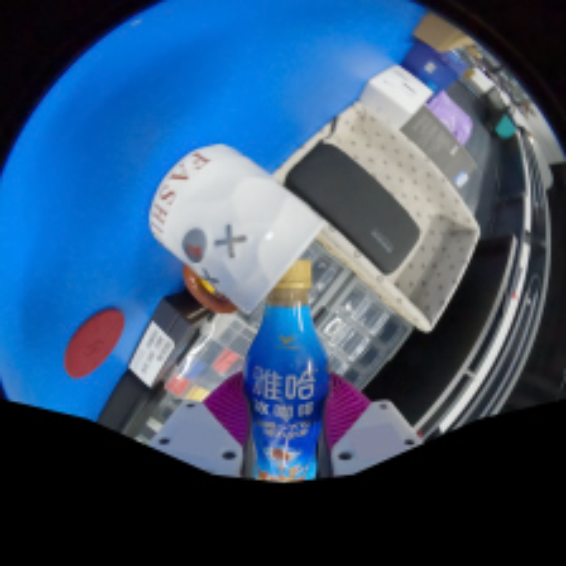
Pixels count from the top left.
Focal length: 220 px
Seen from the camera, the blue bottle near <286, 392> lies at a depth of 99 millimeters.
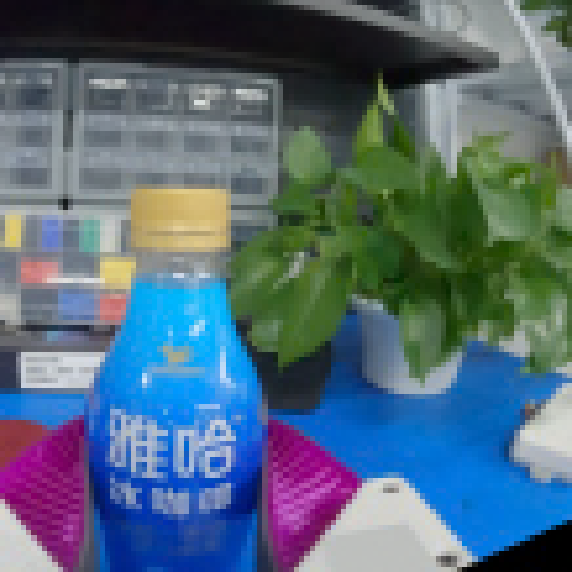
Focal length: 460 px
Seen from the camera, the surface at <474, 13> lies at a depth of 690 millimeters.
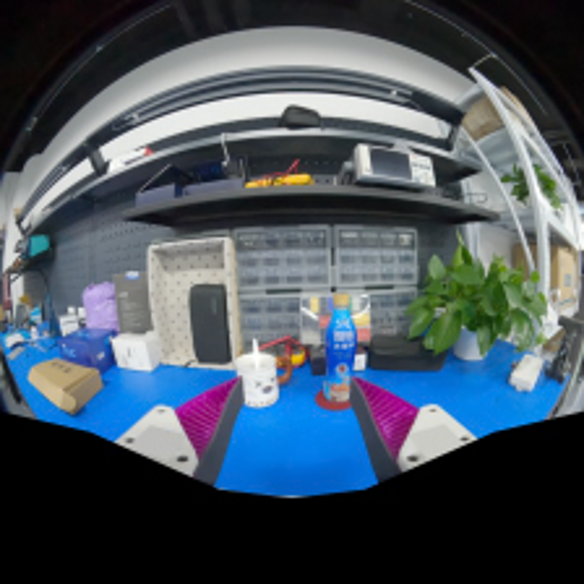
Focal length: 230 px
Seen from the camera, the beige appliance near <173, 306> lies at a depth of 524 millimeters.
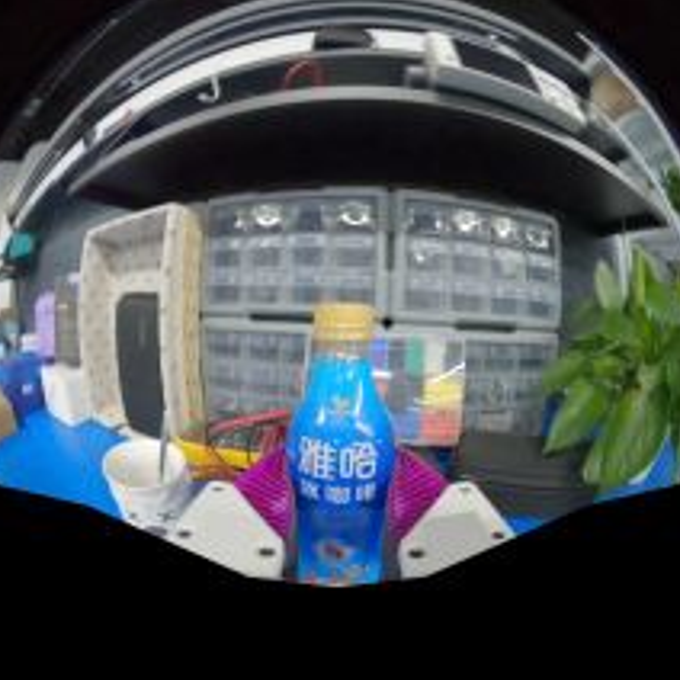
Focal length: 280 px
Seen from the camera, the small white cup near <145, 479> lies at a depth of 145 millimeters.
